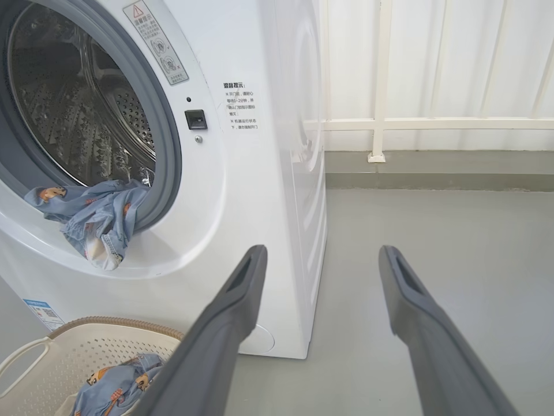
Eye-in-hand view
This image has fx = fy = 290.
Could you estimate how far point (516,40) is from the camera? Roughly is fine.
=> About 80 cm.
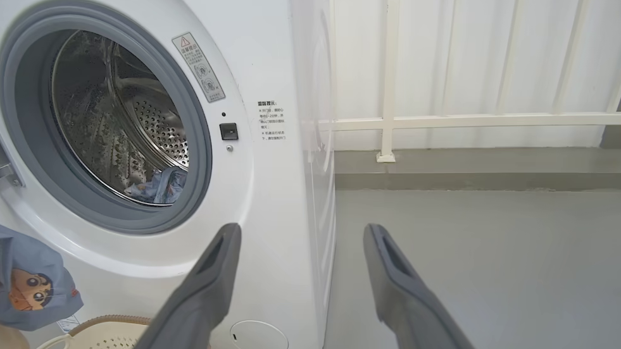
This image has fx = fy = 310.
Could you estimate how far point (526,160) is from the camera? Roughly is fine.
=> About 111 cm.
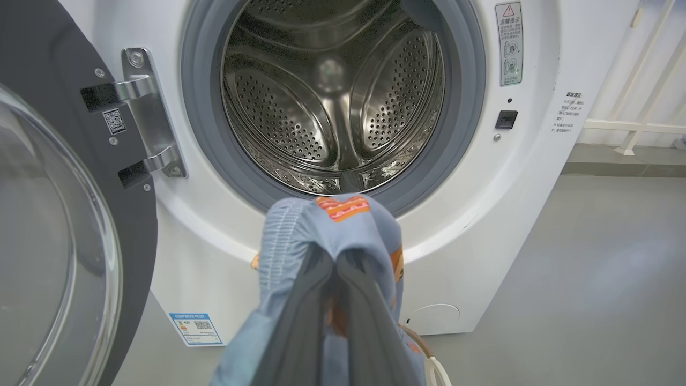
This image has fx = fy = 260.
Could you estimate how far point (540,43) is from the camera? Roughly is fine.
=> About 26 cm.
